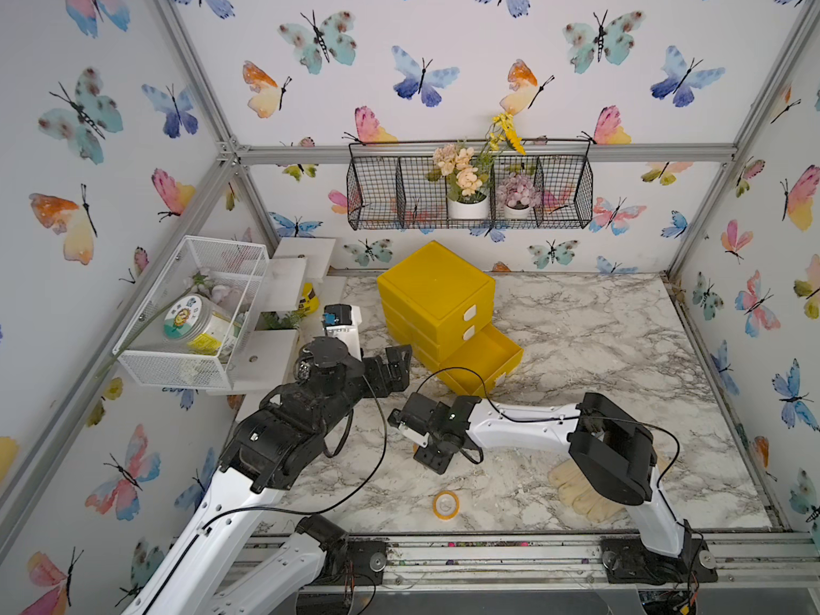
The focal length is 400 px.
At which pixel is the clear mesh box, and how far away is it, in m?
(221, 284), 0.762 m
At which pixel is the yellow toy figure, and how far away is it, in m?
(309, 300), 1.078 m
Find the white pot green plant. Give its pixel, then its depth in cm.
(268, 321), 96.6 cm
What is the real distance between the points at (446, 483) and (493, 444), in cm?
29.1
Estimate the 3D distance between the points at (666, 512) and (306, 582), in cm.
54.5
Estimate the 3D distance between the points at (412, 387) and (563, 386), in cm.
37.0
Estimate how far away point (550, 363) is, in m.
1.04
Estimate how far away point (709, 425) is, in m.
0.93
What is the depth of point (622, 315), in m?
1.14
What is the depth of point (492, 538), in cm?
79.0
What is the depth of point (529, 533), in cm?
80.3
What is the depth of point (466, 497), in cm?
83.3
